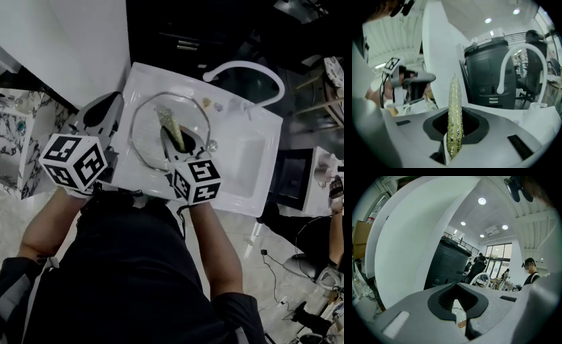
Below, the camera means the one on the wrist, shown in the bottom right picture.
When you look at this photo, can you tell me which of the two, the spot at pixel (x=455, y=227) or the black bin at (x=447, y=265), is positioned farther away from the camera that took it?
The spot at pixel (x=455, y=227)
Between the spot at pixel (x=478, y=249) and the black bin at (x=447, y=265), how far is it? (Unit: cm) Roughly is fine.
Approx. 692cm
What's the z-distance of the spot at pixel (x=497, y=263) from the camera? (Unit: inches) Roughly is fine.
Approx. 169in
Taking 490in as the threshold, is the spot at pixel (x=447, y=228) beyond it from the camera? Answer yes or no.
No
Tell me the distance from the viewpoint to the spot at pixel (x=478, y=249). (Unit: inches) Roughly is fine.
Approx. 258in
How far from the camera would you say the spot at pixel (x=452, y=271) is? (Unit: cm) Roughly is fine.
Approx. 60cm
